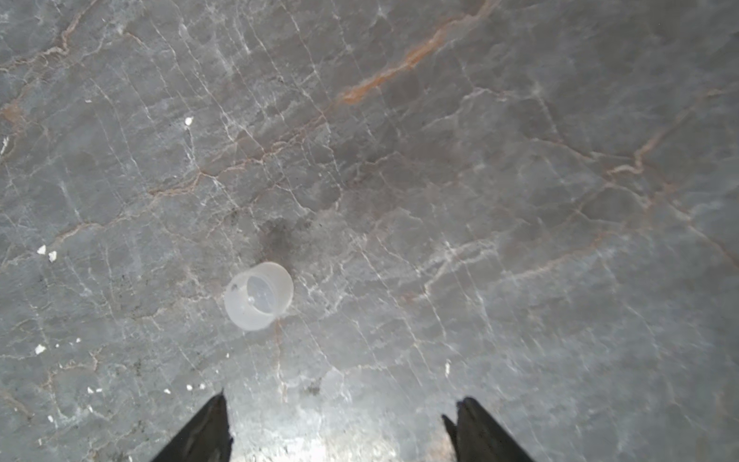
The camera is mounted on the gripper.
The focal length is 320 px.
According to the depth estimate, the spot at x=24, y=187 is 16.2 cm from the camera.
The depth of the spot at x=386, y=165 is 15.5 cm.
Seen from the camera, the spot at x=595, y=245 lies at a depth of 15.4 cm.
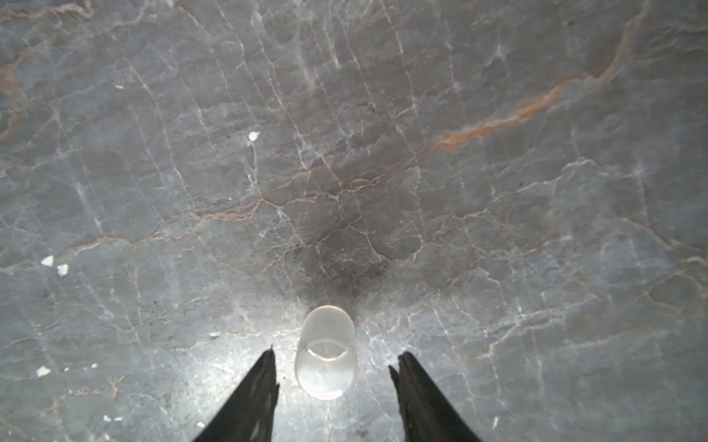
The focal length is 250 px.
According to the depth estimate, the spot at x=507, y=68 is 10.4 cm from the camera.
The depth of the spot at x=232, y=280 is 11.7 cm.
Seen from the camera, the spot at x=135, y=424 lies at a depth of 12.7 cm.
